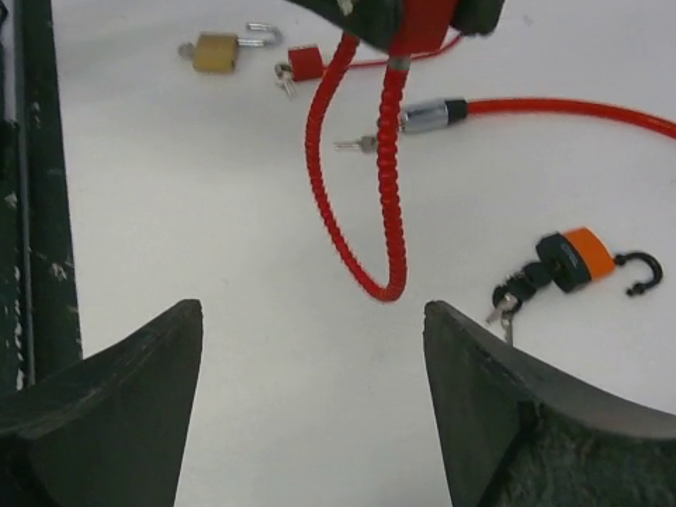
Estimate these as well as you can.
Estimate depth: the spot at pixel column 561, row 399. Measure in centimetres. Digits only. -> 8.2
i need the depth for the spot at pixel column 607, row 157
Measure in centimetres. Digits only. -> 49.5
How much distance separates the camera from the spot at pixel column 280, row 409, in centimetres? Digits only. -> 37.5
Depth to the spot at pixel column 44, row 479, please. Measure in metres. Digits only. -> 0.063
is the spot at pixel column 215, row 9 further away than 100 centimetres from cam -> no
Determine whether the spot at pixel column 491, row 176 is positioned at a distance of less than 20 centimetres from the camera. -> no
